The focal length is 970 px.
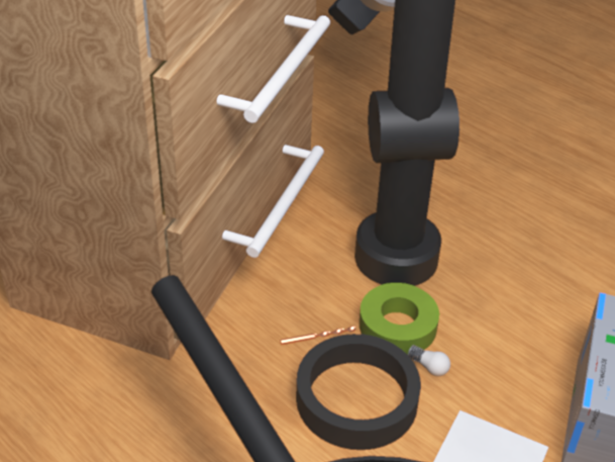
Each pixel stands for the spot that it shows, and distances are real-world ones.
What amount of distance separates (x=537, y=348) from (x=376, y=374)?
14.2 centimetres

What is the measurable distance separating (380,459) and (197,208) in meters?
0.25

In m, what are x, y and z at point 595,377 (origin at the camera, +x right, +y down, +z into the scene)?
(0.204, 0.104, 0.691)

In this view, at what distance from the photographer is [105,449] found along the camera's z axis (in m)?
0.73

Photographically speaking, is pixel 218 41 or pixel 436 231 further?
pixel 436 231

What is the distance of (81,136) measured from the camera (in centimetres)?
67.2

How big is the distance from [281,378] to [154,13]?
324 millimetres

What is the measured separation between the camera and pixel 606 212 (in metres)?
0.96

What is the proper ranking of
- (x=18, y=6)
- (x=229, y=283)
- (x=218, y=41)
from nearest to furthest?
(x=18, y=6), (x=218, y=41), (x=229, y=283)

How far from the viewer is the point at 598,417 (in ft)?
2.21

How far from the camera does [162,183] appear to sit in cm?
69.4

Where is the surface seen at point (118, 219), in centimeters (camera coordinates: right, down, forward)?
(-13.9, -0.8, 71.2)

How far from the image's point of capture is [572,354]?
2.675ft

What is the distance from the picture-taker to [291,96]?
87.9 centimetres

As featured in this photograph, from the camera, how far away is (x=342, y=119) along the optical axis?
1.06m

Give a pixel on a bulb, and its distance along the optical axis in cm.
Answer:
(430, 360), 78.3 cm

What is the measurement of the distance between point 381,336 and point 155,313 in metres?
0.19

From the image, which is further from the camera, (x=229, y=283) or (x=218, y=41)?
(x=229, y=283)
